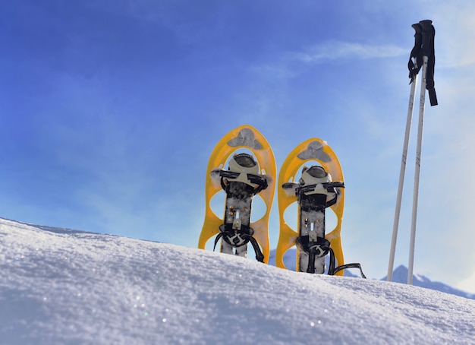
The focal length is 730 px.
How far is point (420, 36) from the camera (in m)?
2.571
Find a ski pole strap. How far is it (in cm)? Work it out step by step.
Location: (424, 51)
Edge pixels: (421, 20), (431, 105)
Size in pixels = √((431 − 421)² + (105 − 20)²) = 86 px
Physical size ≈ 29.9 cm
Depth = focal length × physical size ÷ size in pixels = 730 × 29.9 ÷ 86 = 253.8 cm
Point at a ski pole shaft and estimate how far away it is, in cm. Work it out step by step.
Location: (416, 169)
Edge pixels: (410, 283), (426, 55)
Size in pixels = √((426 − 410)² + (283 − 55)²) = 229 px
Physical size ≈ 75.1 cm
Depth = focal length × physical size ÷ size in pixels = 730 × 75.1 ÷ 229 = 239.4 cm
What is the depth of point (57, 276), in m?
1.226
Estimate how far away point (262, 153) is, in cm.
250.5
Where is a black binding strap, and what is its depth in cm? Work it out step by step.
Location: (246, 240)
Edge pixels: (218, 234), (262, 251)
Size in pixels = √((262 − 218)² + (251 − 234)²) = 47 px
Physical size ≈ 15.2 cm
Depth = focal length × physical size ÷ size in pixels = 730 × 15.2 ÷ 47 = 236.1 cm
